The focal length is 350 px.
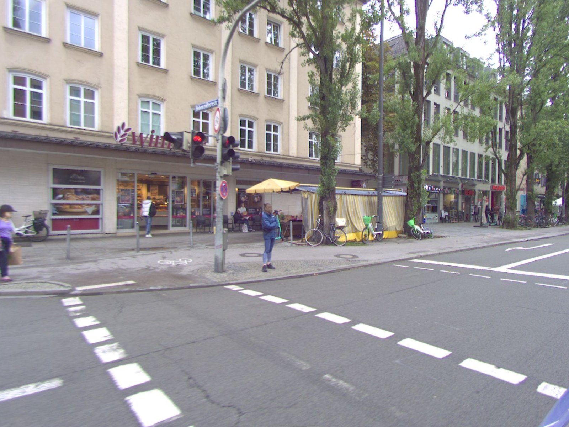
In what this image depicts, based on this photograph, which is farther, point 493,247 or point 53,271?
point 493,247

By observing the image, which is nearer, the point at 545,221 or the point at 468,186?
the point at 545,221

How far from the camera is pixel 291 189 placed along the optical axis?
18.3 meters

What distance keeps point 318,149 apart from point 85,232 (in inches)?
397

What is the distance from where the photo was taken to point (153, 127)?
16764mm

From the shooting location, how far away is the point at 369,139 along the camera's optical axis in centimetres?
2823

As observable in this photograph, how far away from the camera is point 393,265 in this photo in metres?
9.36

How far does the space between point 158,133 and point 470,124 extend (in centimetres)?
1419

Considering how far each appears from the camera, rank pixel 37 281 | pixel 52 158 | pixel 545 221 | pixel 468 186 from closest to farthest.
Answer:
pixel 37 281, pixel 52 158, pixel 545 221, pixel 468 186

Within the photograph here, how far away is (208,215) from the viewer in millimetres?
18495

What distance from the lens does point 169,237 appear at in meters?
15.2

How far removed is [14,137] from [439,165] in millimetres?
31643

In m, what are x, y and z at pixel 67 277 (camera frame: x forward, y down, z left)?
(7.89, 1.32, 4.68)

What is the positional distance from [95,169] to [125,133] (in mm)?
2031

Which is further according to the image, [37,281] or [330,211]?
[330,211]

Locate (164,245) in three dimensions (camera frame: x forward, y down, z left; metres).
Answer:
(12.68, 1.09, 4.20)

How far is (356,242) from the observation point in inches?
570

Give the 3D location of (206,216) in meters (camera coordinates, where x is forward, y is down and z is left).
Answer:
(18.43, 0.14, 4.02)

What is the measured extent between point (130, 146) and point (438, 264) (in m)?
13.4

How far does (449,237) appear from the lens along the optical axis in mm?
17226

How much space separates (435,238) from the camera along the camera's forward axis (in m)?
16.5

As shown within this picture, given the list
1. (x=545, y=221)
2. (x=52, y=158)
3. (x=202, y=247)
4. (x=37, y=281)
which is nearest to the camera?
(x=37, y=281)

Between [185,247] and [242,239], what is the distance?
2922mm
